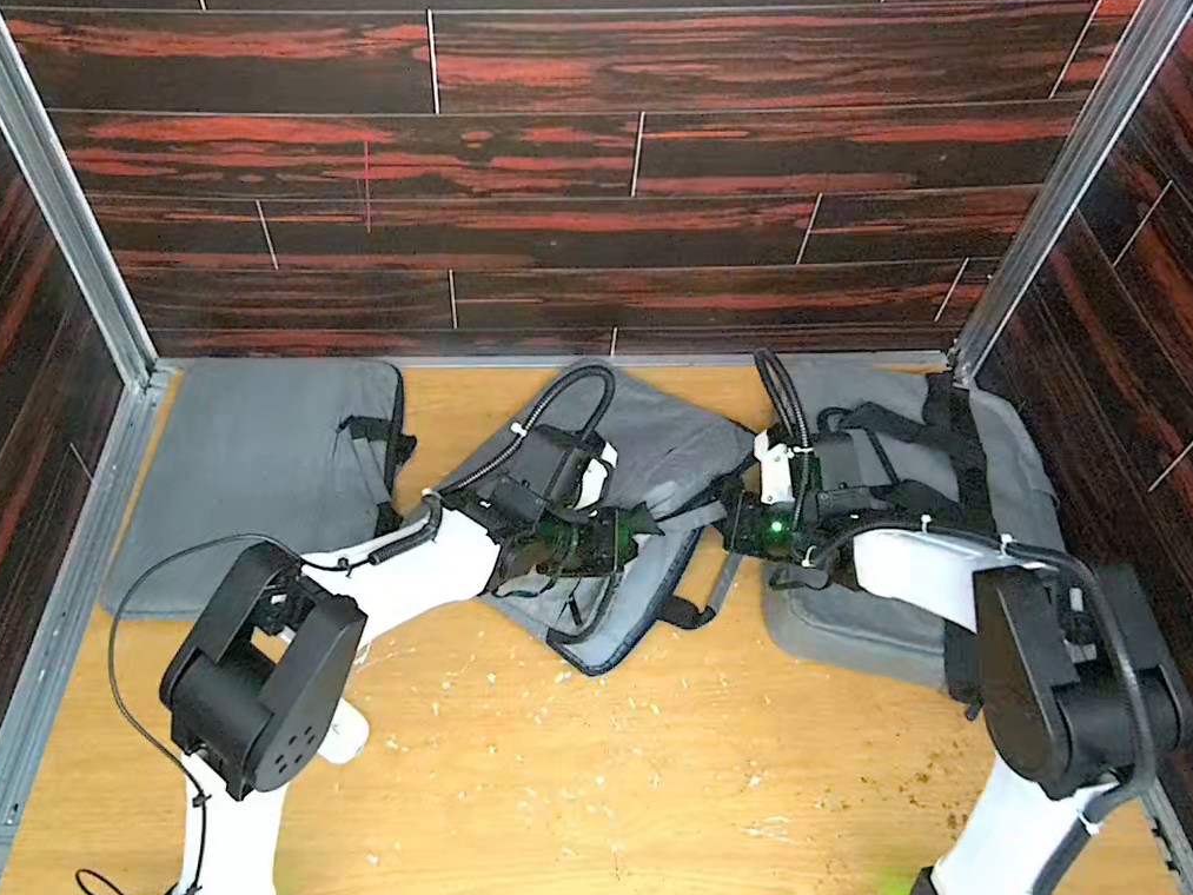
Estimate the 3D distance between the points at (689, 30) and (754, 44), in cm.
7.0
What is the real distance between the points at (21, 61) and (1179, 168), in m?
1.197
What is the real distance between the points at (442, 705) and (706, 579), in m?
0.330
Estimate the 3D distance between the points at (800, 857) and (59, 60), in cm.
109.3
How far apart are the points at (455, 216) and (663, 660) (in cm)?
57.1
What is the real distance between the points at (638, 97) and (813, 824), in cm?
76.1
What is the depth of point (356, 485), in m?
1.059
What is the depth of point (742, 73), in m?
0.910
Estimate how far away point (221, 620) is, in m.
0.532
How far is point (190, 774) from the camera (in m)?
0.543
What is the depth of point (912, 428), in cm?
107.0
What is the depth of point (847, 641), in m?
0.893
